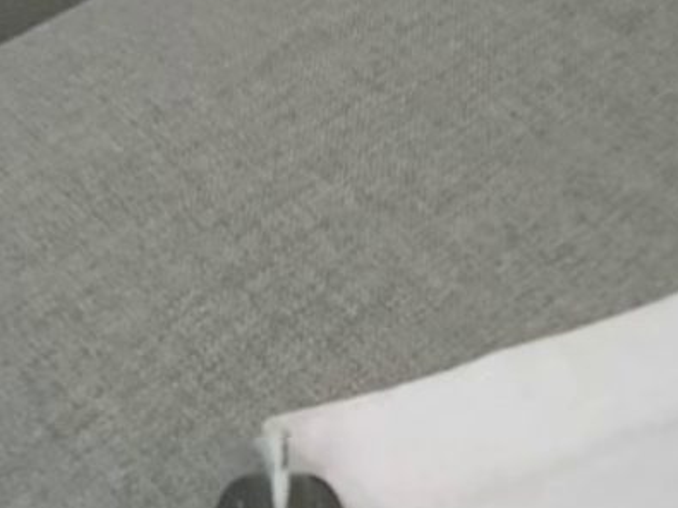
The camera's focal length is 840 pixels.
(1) What's the camera depth reading for point (512, 320)? Round it.
Solution: 0.12 metres.
(2) please estimate depth for point (249, 282)
Round it.
Solution: 0.12 metres.
(3) Is point (54, 160) more in the foreground than point (236, 460)? Write 1 for yes and 0 for no.
Solution: 0
(4) Find the distance between point (42, 371) and the camera. Round it.
Solution: 0.11 metres.
(5) Estimate the camera's range to point (172, 431). Round it.
Solution: 0.10 metres.
(6) Find the distance between point (100, 151) and the camera. Round it.
Solution: 0.13 metres.
